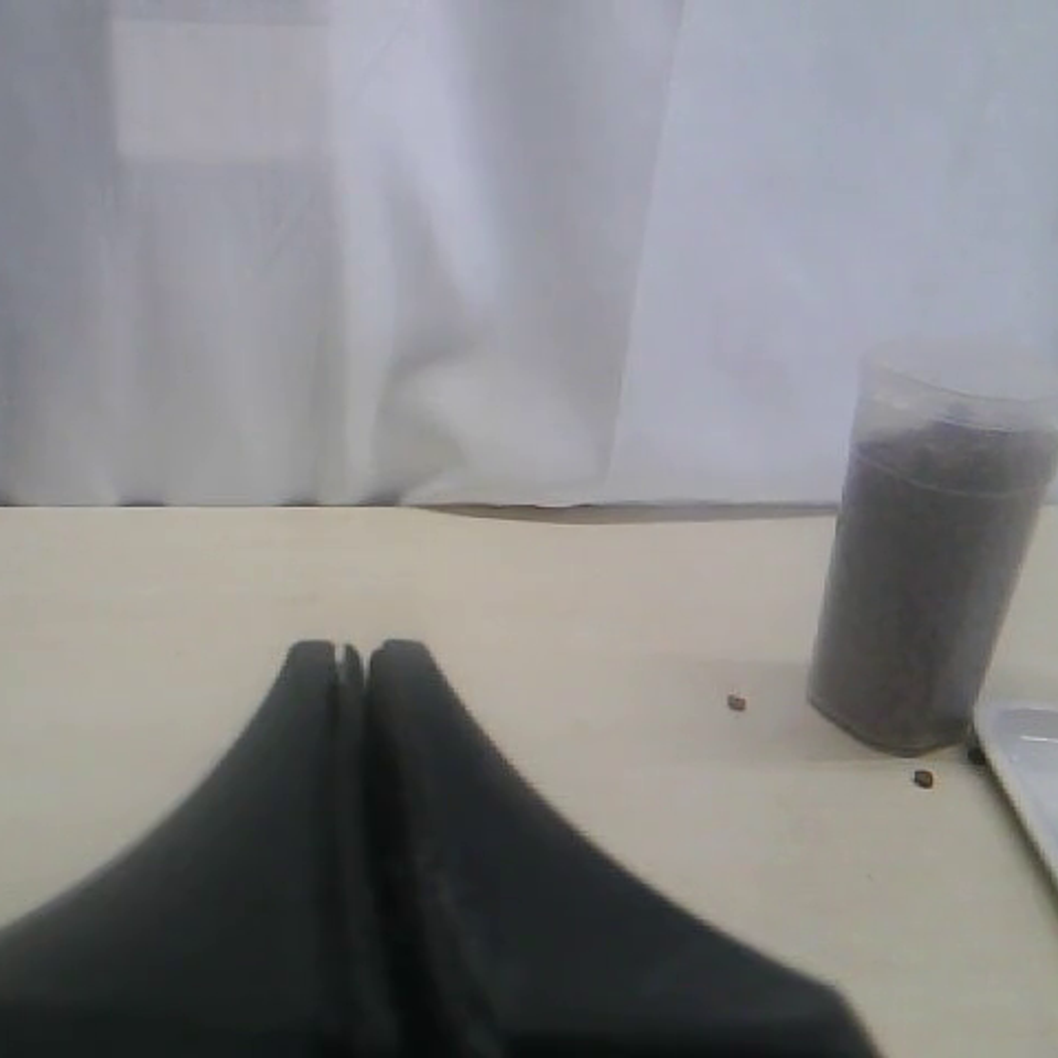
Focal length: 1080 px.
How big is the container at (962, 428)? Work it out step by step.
Real size ≈ 18.6 cm
Edge pixels: (903, 752), (975, 346)
Apparent size = √((975 - 903)² + (752 - 346)²) = 412 px
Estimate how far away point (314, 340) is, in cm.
70.5
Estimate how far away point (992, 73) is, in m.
0.655
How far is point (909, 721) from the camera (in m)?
0.498
